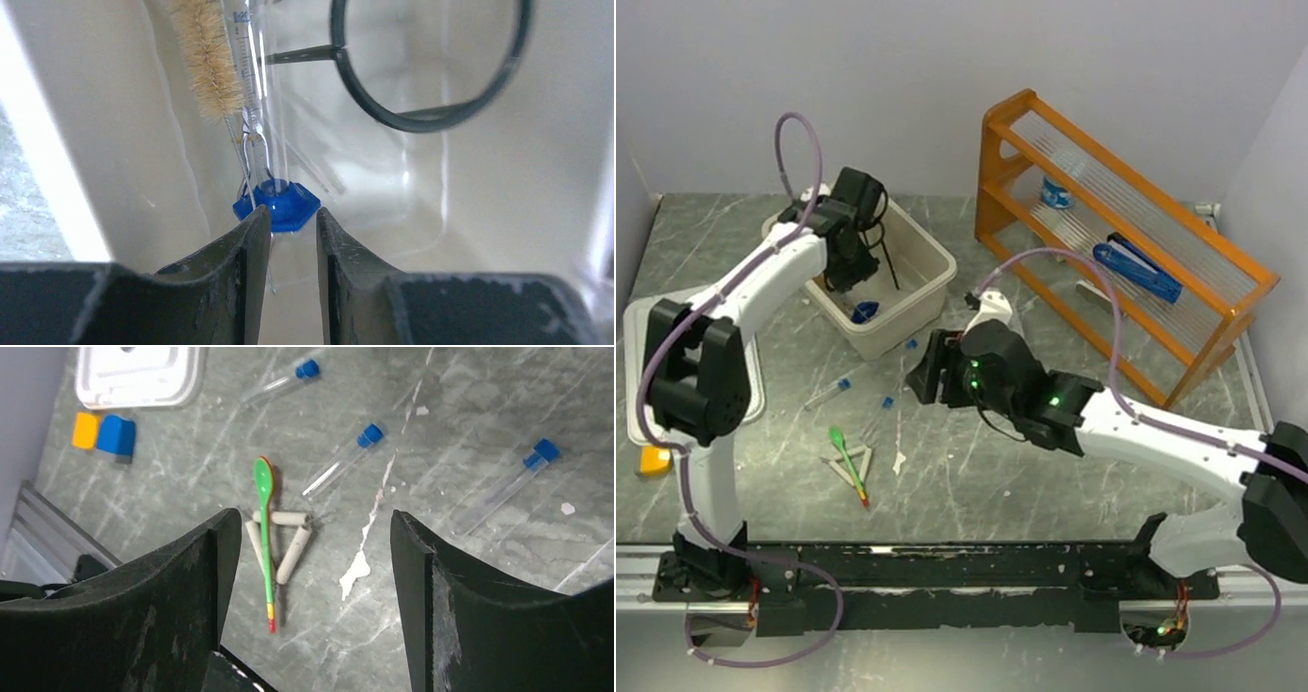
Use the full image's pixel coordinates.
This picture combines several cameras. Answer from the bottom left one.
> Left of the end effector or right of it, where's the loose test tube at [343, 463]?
Confirmed: right.
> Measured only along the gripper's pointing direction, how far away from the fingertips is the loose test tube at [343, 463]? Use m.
0.130m.
